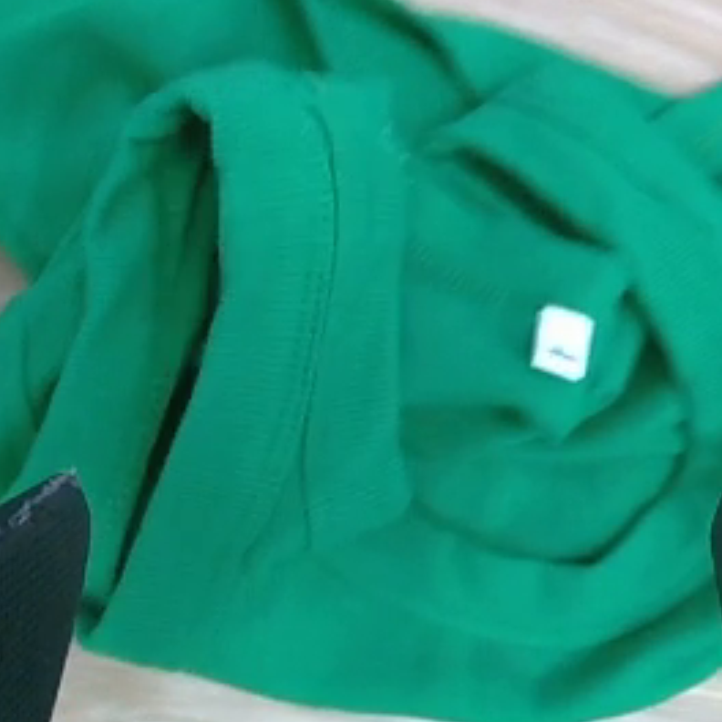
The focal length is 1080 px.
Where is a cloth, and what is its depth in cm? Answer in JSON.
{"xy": [296, 206], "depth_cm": 20.8}
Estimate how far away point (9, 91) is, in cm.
23.8
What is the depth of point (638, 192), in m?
0.266
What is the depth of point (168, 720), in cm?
25.0
